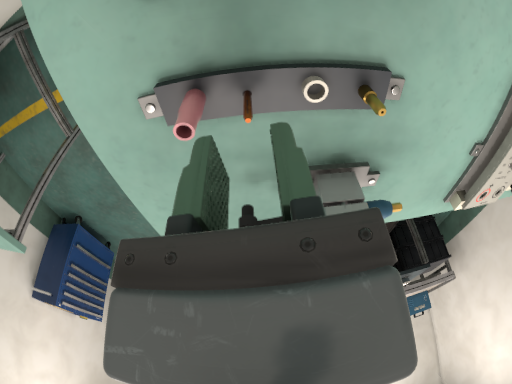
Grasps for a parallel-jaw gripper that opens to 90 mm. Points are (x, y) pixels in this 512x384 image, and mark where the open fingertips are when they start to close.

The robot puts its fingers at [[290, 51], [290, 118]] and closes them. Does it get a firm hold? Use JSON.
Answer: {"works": true}

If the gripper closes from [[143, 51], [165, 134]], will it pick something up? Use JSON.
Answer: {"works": false, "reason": "slips"}

